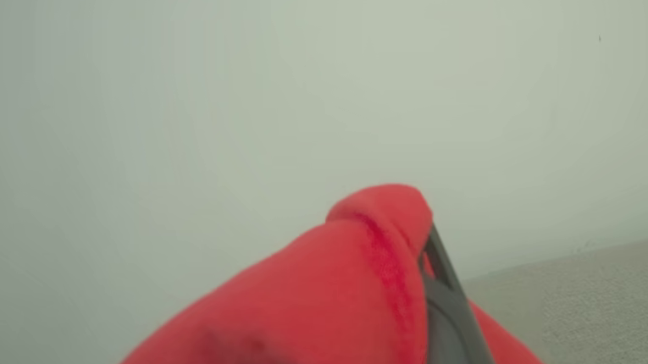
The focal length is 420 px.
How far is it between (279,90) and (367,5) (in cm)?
19.2

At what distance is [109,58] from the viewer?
2.532ft

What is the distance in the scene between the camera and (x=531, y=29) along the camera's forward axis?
0.657 metres

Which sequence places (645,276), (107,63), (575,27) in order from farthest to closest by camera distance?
1. (107,63)
2. (575,27)
3. (645,276)

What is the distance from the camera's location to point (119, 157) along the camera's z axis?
813 millimetres

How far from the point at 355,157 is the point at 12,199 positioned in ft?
2.136

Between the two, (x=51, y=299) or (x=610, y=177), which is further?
(x=51, y=299)

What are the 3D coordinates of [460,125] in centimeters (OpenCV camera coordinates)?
(23.2, -9.6, 71.1)

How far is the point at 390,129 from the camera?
0.731 metres

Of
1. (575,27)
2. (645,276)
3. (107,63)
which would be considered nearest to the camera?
(645,276)

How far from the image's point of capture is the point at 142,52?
76.0 centimetres

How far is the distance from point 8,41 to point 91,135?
0.614 ft

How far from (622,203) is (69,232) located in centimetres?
103.8

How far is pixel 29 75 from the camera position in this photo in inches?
31.43

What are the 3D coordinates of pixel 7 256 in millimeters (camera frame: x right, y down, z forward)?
(-622, 149, 889)

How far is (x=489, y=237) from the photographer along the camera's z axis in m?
0.750

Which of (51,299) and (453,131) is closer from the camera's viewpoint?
(453,131)

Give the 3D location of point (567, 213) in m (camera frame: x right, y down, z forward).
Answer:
(0.444, 0.054, 0.718)

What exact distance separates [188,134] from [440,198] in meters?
0.453

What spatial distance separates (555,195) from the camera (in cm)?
71.4

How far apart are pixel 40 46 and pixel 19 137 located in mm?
168

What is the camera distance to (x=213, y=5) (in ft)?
2.376

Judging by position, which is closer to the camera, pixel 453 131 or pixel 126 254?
pixel 453 131
